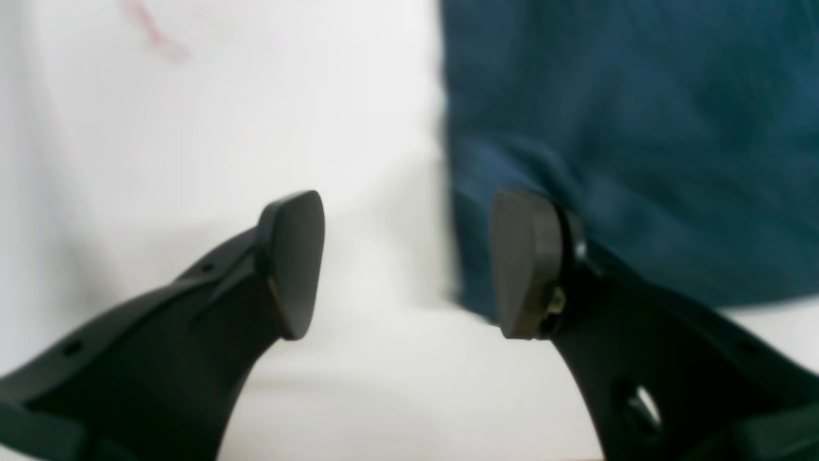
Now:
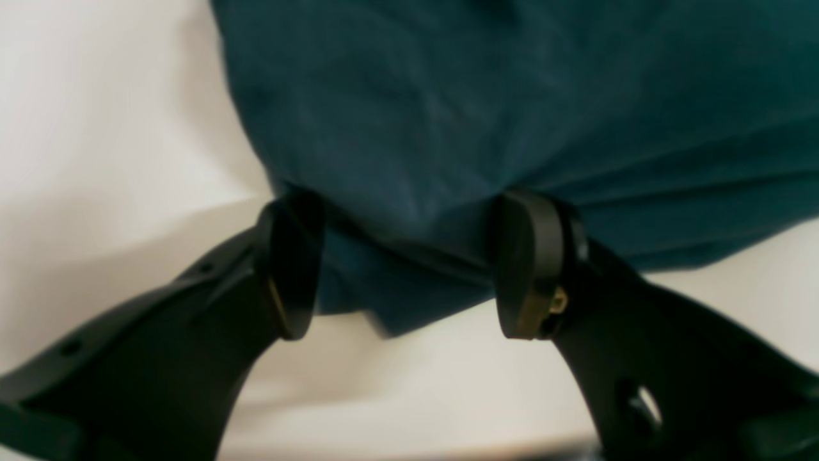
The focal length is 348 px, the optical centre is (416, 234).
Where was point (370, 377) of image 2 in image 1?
[423, 401]
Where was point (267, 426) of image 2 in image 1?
[358, 430]
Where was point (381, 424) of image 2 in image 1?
[430, 433]
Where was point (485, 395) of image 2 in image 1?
[495, 418]
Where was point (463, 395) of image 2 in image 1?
[481, 417]
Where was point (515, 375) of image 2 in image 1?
[512, 406]
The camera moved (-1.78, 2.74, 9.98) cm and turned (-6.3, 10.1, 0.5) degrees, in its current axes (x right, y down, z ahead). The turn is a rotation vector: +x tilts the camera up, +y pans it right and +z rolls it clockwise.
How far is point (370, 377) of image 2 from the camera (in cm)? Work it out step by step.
Match in image 1: (423, 401)
Lens distortion: small
Corrected for the turn = (423, 401) rotated by (6.3, -10.1, -0.5) degrees = (363, 358)
Shift in y = 358 - 377 = -19 px
Pixels from centre = 358 - 234 = 124 px
Depth = (focal length × move down - pixels from centre × move ahead) / shift = (348 × 2.74 - 124 × 9.98) / (-19) = (953.52 - 1237.52) / (-19) = -284 / (-19) = 14.9 cm
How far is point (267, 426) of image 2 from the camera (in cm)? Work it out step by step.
Match in image 1: (358, 430)
Lens distortion: small
Corrected for the turn = (358, 430) rotated by (6.3, -10.1, -0.5) degrees = (299, 390)
Shift in y = 390 - 426 = -36 px
Pixels from centre = 390 - 234 = 156 px
Depth = (focal length × move down - pixels from centre × move ahead) / shift = (348 × 2.74 - 156 × 9.98) / (-36) = (953.52 - 1556.88) / (-36) = -603.36 / (-36) = 16.8 cm
